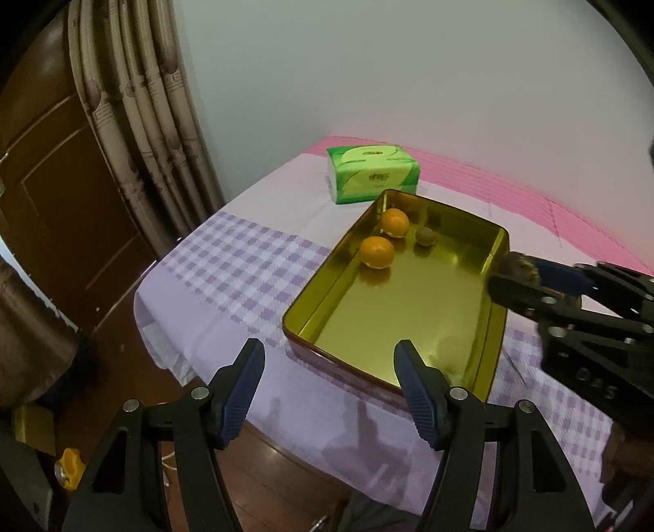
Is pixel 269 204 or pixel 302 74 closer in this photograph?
pixel 269 204

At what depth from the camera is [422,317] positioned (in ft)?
0.802

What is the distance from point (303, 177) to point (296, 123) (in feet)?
1.064

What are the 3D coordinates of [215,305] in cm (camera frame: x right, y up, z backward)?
(-13.2, -3.3, -27.1)

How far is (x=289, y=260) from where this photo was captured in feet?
1.004

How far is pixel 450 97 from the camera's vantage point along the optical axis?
378 millimetres

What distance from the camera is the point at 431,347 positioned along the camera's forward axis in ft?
0.733

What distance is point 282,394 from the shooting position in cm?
20.7

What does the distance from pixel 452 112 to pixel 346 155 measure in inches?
11.37

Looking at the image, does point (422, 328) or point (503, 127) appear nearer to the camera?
point (422, 328)

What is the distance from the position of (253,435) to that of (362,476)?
58.9cm

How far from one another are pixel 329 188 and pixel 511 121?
1.352ft

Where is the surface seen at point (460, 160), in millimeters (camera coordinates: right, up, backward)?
(300, 266, -472)

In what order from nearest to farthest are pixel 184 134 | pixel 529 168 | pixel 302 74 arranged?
pixel 529 168, pixel 302 74, pixel 184 134

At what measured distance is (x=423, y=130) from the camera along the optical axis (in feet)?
1.547

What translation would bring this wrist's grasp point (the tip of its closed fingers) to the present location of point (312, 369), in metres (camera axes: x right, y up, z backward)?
(-0.014, -0.050, -0.090)

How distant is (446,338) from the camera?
0.227 meters

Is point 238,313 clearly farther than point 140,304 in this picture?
No

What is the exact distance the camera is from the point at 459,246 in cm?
30.2

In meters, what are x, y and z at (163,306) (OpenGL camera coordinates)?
(-0.215, -0.038, -0.276)

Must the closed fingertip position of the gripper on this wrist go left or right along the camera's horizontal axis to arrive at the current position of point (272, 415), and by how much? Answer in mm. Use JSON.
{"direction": "left", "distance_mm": 49}

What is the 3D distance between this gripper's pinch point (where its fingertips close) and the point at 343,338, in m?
0.112

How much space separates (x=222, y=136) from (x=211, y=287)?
82.4 cm

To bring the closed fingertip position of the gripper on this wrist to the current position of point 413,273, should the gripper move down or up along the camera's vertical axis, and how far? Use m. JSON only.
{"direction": "up", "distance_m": 0.039}

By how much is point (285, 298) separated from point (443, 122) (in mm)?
493

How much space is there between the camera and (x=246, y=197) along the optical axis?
42.0 cm

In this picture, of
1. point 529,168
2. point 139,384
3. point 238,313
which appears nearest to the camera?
point 238,313
